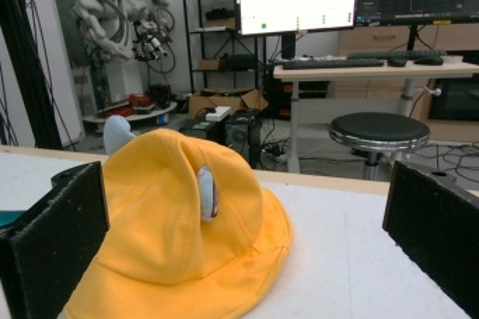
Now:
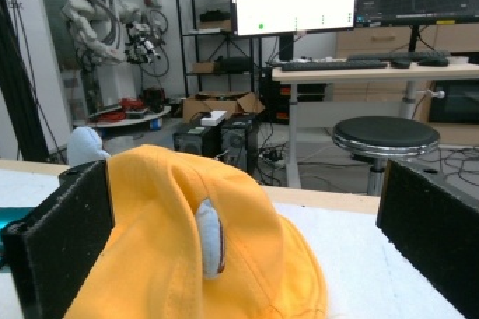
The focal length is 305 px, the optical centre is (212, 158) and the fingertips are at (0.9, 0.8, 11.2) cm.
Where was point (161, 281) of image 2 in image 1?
[173, 218]
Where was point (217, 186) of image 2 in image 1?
[212, 157]
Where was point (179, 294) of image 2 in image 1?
[185, 225]
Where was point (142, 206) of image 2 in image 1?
[158, 172]
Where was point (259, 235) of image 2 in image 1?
[244, 196]
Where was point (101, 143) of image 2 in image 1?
[129, 127]
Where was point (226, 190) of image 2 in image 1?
[219, 161]
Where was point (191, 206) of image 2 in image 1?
[194, 169]
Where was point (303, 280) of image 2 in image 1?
[277, 232]
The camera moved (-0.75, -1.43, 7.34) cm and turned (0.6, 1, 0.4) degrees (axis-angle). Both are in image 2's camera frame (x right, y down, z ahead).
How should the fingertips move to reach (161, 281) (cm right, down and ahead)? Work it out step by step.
Match in image 1: (173, 218)
Lens distortion: small
Without the rotation = (173, 218) rotated by (-0.6, -1, -0.4) degrees = (168, 222)
Disparity in y = 222 − 281 = -59 px
Pixels from centre = 222 − 158 = 64 px
Depth = (focal length × move down − pixels from centre × move ahead) / disparity = (305 × (-1.43) − 64 × 7.34) / (-59) = (-436.15 − 469.76) / (-59) = -905.91 / (-59) = 15.4 cm
Right of the camera = (x − centre x) × depth / focal length = (161 − 212) × 15.4 / 305 = -2.6 cm
Down from the camera = (y − centre y) × depth / focal length = (281 − 158) × 15.4 / 305 = 6.2 cm
Offset = (right, down, depth) − fingertips = (-2.6, 6.2, 15.4) − (0.9, 0.8, 11.2) = (-3.5, 5.4, 4.2) cm
If I closed now, would that point be between the fingertips? no
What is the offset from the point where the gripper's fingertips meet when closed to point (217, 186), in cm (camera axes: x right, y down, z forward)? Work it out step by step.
Match in image 1: (212, 157)
Lens distortion: small
Without the rotation = (212, 157) rotated by (-0.6, -1, -0.4) degrees = (207, 160)
Disparity in y = 160 − 186 = -26 px
Pixels from centre = 160 − 158 = 2 px
Depth = (focal length × move down − pixels from centre × move ahead) / disparity = (305 × (-1.43) − 2 × 7.34) / (-26) = (-436.15 − 14.68) / (-26) = -450.83 / (-26) = 17.3 cm
Right of the camera = (x − centre x) × depth / focal length = (217 − 212) × 17.3 / 305 = 0.3 cm
Down from the camera = (y − centre y) × depth / focal length = (186 − 158) × 17.3 / 305 = 1.6 cm
Offset = (right, down, depth) − fingertips = (0.3, 1.6, 17.3) − (0.9, 0.8, 11.2) = (-0.6, 0.8, 6.1) cm
If I closed now, would that point be between the fingertips? no
